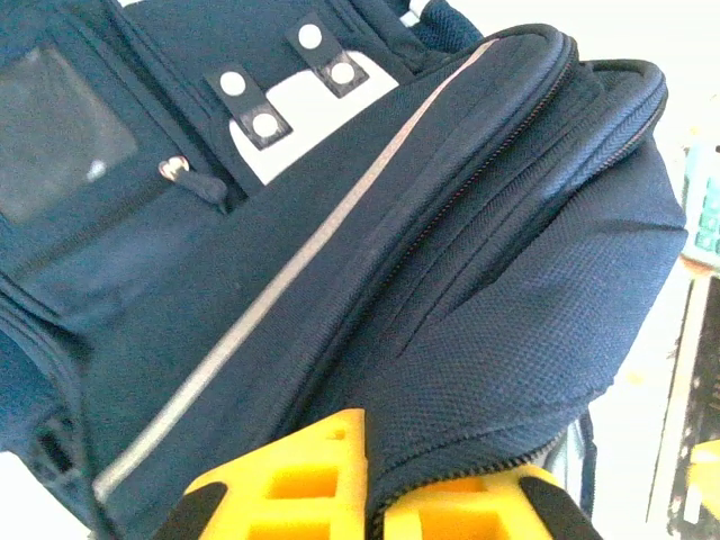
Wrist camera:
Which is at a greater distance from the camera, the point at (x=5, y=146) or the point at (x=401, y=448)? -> The point at (x=5, y=146).
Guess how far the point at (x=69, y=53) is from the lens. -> 0.264 meters.
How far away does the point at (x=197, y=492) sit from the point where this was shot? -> 0.063 meters.
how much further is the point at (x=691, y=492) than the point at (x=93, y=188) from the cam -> 0.080 meters.
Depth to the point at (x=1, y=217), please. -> 0.238 meters.
